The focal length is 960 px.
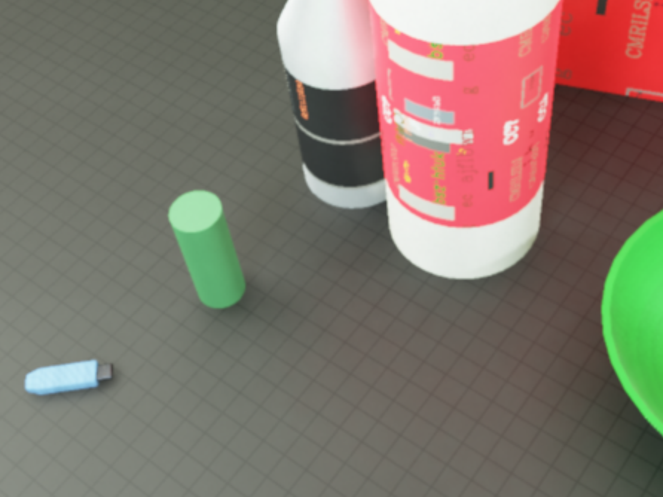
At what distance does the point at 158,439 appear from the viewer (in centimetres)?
43.7

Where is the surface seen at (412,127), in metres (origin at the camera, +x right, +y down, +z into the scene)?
(0.034, -0.050, 0.399)

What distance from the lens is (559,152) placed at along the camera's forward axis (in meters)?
0.514

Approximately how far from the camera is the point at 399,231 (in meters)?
0.474

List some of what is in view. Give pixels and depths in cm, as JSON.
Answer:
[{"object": "cylinder", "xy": [207, 249], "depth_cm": 43.9}, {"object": "plug", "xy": [67, 377], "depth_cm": 45.5}, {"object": "bottle", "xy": [333, 67], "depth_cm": 42.7}]

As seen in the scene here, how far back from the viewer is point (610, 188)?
1.628 feet

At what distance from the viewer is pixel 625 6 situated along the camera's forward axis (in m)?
0.487

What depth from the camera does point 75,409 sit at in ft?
1.481

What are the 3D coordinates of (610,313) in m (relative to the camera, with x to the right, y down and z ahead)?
(0.117, 0.027, 0.403)

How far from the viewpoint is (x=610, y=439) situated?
0.415m

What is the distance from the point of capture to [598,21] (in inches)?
19.70
